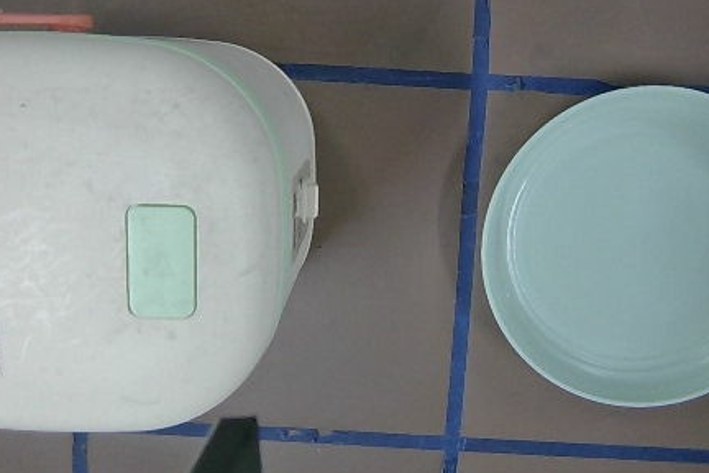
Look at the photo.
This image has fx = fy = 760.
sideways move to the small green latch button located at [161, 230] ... Left 11.5 cm.
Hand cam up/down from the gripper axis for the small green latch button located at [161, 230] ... Up.
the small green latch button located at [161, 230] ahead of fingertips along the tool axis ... 13.2 cm.
